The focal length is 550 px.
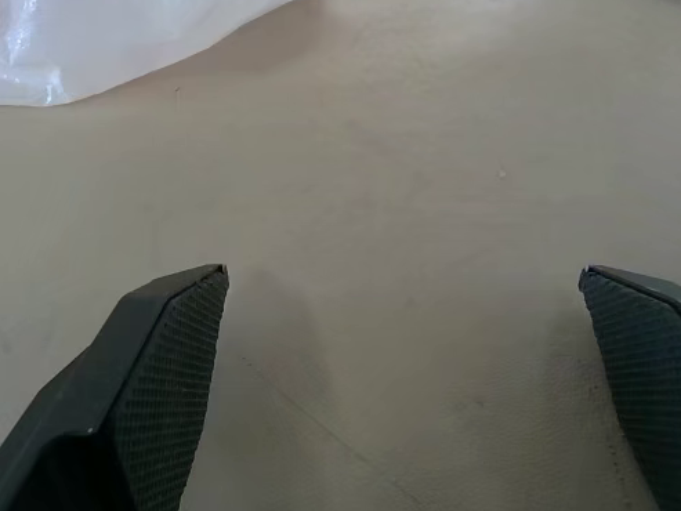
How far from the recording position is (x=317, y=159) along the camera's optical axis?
14.1 cm

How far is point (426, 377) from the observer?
10.1 centimetres

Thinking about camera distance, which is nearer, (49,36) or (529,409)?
(529,409)

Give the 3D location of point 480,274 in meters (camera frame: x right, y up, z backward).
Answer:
(0.030, -0.004, -0.116)

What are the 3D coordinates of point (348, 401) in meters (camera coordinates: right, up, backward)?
(0.002, -0.027, -0.099)

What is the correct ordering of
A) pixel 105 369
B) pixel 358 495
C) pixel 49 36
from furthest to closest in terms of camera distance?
1. pixel 49 36
2. pixel 358 495
3. pixel 105 369

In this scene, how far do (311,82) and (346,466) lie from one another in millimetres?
112

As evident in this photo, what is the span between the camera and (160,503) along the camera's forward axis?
0.070 meters

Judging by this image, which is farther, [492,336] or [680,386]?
[492,336]

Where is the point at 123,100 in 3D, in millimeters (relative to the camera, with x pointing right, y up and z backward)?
(-64, 46, -159)

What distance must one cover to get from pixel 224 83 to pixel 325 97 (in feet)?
0.102

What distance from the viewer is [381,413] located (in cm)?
9.8

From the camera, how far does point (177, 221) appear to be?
0.425 ft

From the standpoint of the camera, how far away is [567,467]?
0.090 m

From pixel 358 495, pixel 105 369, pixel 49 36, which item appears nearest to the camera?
pixel 105 369

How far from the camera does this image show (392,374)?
0.334 feet

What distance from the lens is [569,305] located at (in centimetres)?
10.9

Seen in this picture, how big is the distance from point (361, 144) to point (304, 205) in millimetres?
26

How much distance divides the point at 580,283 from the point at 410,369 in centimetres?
3.4

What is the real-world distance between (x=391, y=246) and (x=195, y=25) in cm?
8.7

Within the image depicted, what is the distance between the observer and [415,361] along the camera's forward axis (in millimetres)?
104

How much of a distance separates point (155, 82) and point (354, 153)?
0.222ft

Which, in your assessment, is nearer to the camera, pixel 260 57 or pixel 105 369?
pixel 105 369
